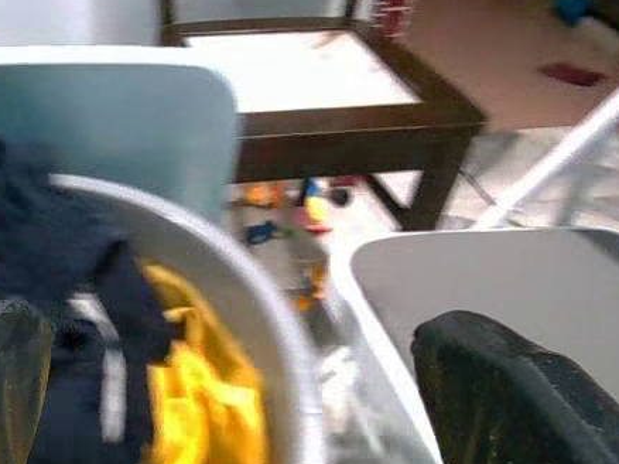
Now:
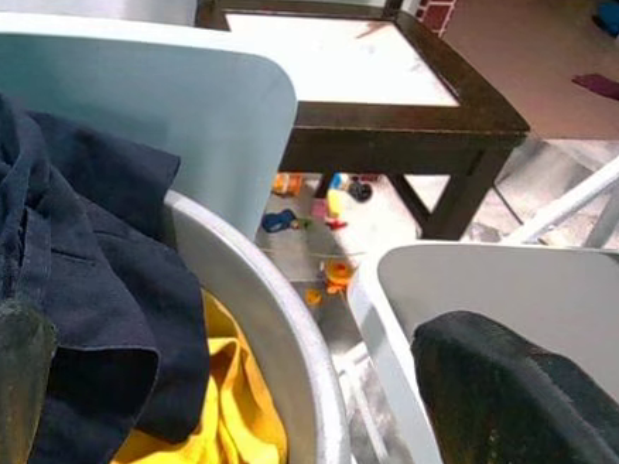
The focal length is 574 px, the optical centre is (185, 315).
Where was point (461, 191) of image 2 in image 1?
[430, 186]
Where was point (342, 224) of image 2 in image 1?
[325, 230]
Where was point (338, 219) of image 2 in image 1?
[320, 226]
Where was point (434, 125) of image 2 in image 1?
[396, 123]
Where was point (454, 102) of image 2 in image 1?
[414, 100]
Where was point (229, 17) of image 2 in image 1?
[191, 39]
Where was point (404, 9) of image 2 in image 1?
[361, 17]
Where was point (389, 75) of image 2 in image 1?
[350, 80]
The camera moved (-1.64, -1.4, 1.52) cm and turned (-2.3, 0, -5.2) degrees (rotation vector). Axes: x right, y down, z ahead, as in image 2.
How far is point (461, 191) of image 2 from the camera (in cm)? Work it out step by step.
In image 1: (430, 186)
Lens distortion: small
Without the rotation = (430, 186) rotated by (2.3, 0, 5.2) degrees = (444, 185)
Shift in x = 444 - 461 = -17 px
Pixels from centre = 444 - 185 = 259 px
Depth = (focal length * move right - pixels from centre * move ahead) / shift = (574 * (-1.64) - 259 * 1.52) / (-17) = (-941.36 - 393.68) / (-17) = -1335.04 / (-17) = 78.5 cm
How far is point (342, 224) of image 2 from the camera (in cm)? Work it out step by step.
In image 1: (325, 230)
Lens distortion: small
Without the rotation = (325, 230) rotated by (2.3, 0, 5.2) degrees = (334, 219)
Shift in x = 334 - 342 = -8 px, too small to triangulate
Estimated depth ~ 123.4 cm
